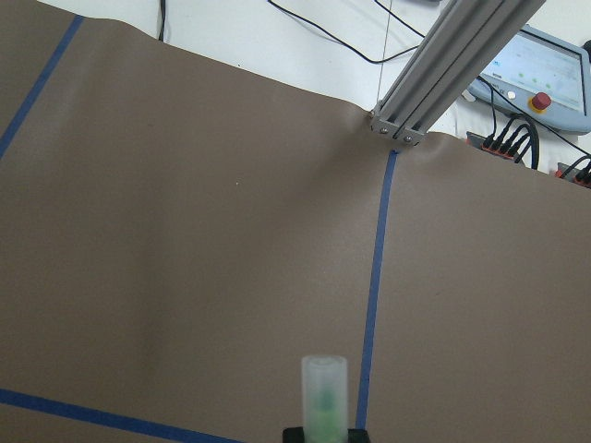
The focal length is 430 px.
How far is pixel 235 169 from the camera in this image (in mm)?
472

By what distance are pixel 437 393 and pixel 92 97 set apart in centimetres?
47.6

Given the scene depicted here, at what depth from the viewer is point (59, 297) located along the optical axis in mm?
380

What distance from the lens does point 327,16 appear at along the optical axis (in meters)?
0.754

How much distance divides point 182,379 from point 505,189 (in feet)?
1.476

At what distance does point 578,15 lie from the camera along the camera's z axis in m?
0.951

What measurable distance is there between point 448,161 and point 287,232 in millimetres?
240

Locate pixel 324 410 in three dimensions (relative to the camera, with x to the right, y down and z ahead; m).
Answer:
(0.010, 0.065, 0.148)

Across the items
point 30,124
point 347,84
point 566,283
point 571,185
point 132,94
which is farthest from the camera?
point 347,84

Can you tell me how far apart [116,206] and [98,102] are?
0.407ft

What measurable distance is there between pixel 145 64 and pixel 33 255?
0.807 feet

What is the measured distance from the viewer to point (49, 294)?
0.379 m

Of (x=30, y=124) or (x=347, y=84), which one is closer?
(x=30, y=124)

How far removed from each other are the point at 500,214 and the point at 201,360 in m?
0.398

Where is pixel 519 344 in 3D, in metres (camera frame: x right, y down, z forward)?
(0.249, 0.135, 0.475)

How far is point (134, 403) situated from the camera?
0.363 m

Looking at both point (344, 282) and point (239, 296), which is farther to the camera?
point (344, 282)

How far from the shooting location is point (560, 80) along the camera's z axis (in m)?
0.794

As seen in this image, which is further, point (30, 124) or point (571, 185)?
point (571, 185)

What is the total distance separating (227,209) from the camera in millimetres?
451

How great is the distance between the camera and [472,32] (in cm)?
39.3

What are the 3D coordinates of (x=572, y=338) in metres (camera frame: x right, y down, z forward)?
(0.321, 0.134, 0.496)

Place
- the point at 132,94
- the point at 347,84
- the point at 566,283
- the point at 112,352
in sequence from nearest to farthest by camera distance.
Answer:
the point at 112,352 < the point at 132,94 < the point at 566,283 < the point at 347,84
